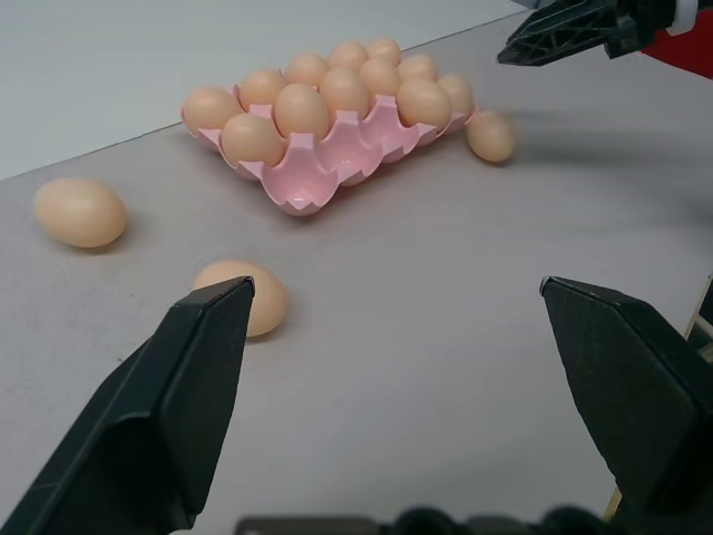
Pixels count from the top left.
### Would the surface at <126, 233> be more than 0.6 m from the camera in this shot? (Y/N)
N

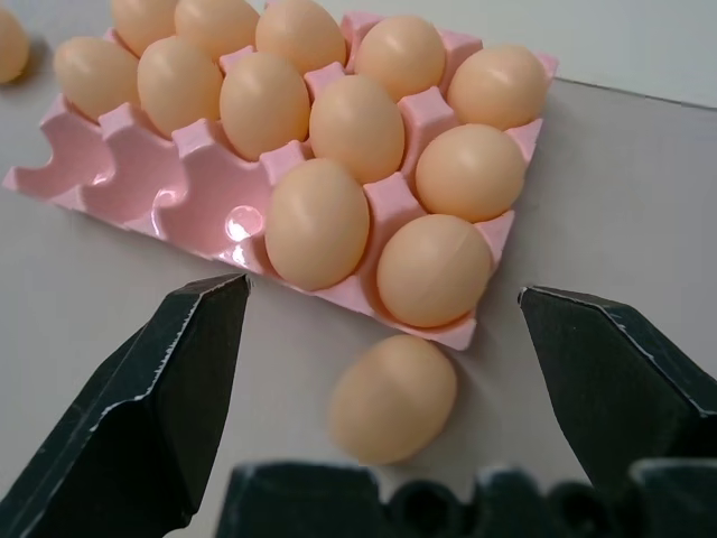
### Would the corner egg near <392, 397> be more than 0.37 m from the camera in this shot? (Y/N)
N

